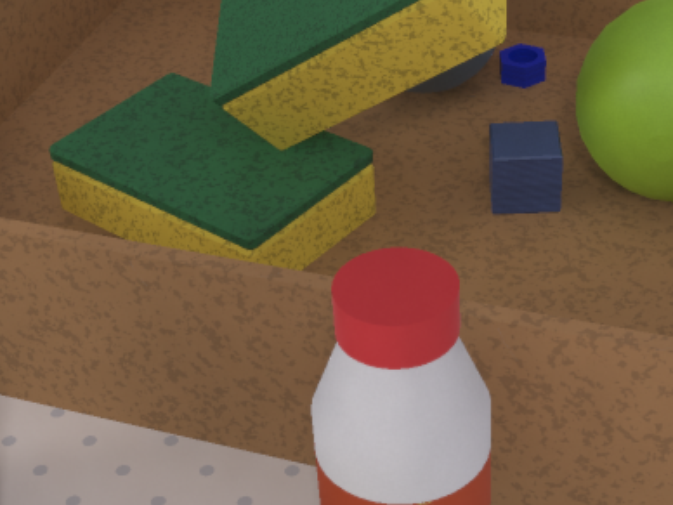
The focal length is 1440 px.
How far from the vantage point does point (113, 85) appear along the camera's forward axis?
67.0cm

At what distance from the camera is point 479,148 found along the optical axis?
0.606 m

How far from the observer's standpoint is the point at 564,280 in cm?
53.1

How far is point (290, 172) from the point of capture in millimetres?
545

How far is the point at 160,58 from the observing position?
0.688 metres
